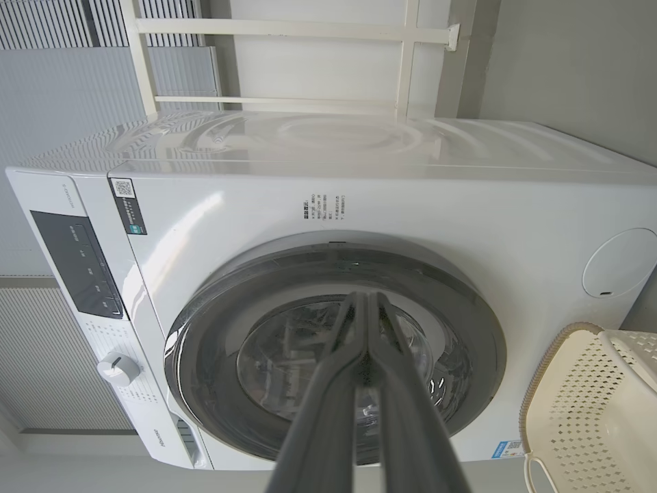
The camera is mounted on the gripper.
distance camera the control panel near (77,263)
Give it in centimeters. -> around 41.1 centimeters
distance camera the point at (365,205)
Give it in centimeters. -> around 35.2 centimeters
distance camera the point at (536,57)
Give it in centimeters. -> around 66.5 centimeters
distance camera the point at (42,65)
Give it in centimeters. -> around 94.9 centimeters
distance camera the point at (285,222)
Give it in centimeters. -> around 36.7 centimeters
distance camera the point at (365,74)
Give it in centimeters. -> around 94.0 centimeters
